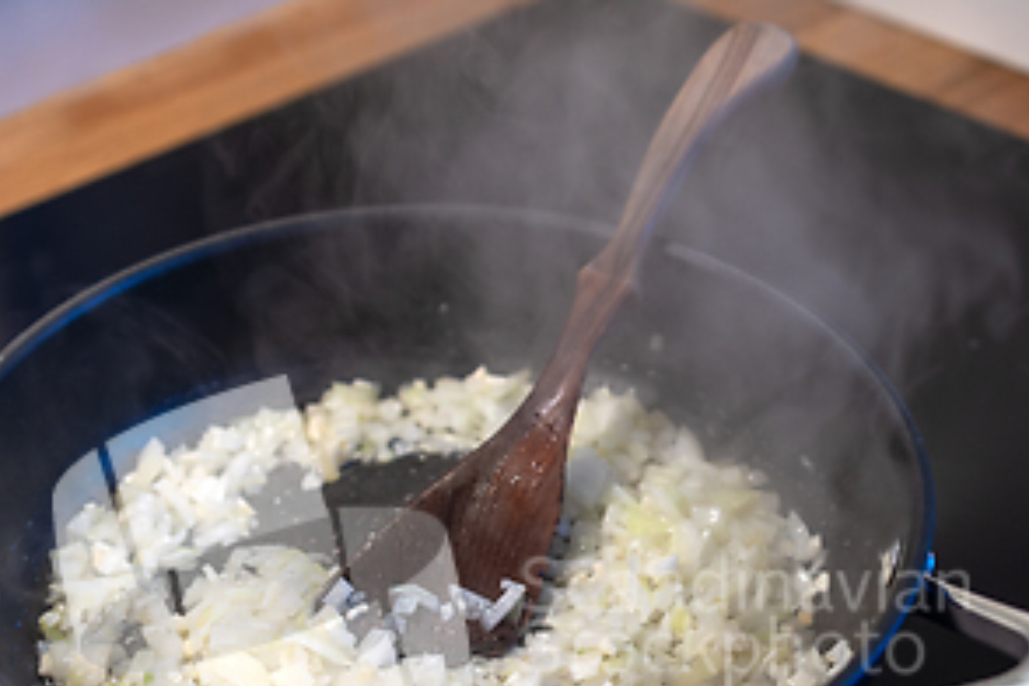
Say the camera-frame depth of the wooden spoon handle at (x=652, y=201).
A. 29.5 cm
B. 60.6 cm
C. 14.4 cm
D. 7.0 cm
B. 60.6 cm
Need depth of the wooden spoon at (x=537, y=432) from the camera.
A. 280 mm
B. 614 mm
B. 614 mm
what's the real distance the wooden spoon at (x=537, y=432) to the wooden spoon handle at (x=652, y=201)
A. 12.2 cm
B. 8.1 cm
B. 8.1 cm
